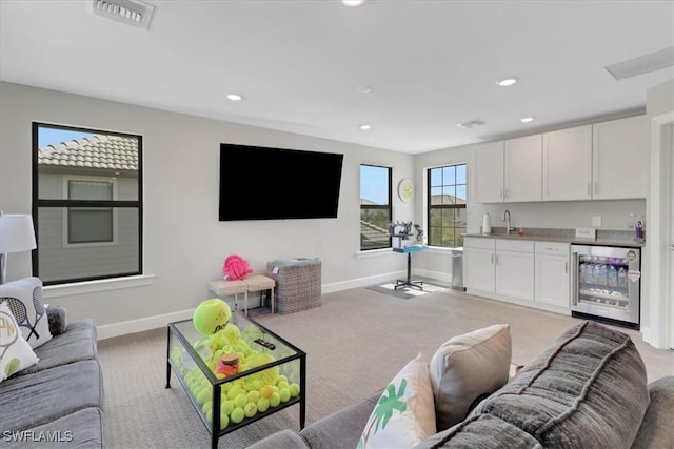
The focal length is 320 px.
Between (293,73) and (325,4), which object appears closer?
(325,4)

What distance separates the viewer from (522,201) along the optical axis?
455 centimetres

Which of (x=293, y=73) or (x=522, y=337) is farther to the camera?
(x=522, y=337)

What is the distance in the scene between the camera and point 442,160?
591 cm

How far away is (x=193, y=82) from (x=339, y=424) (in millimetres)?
2902

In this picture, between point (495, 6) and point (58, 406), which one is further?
point (495, 6)

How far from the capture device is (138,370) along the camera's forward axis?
8.64 ft

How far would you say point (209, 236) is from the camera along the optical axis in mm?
3967

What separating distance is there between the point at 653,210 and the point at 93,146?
5.60 m

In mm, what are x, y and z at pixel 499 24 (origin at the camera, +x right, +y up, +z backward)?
(1009, 1241, -2010)

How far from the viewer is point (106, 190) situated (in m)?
3.54

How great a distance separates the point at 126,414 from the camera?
81.1 inches

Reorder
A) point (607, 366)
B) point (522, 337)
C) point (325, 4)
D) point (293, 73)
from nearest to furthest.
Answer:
point (607, 366), point (325, 4), point (293, 73), point (522, 337)

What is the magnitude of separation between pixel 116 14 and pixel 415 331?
356cm

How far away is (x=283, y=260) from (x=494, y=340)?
371 cm

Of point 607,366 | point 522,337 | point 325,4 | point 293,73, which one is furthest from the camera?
point 522,337

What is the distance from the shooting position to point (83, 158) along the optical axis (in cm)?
335

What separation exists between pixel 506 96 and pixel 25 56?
13.3ft

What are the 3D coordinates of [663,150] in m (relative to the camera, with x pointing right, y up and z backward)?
(2.99, 0.67, -2.96)

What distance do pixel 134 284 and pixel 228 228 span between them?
1179 millimetres

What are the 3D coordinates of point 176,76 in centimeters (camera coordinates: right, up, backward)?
(-136, 126, -274)

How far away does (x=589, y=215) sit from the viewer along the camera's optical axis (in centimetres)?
424

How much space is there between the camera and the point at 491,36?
2141 mm
